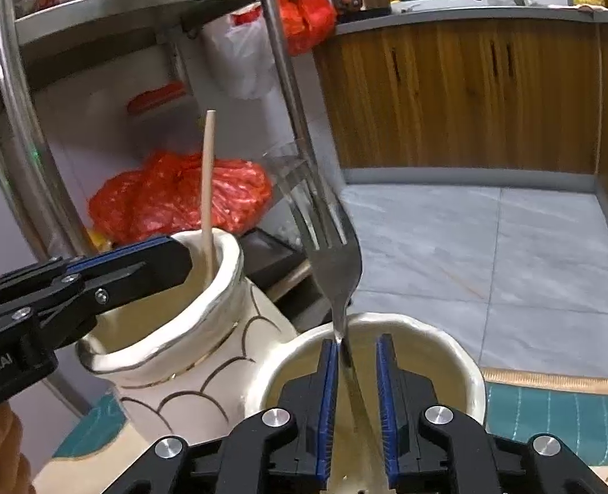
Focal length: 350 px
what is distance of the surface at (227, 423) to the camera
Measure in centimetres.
11.5 centimetres
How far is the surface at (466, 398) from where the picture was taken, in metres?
0.093 metres
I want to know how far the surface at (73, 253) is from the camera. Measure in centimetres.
38.5 centimetres
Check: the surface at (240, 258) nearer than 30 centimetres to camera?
Yes
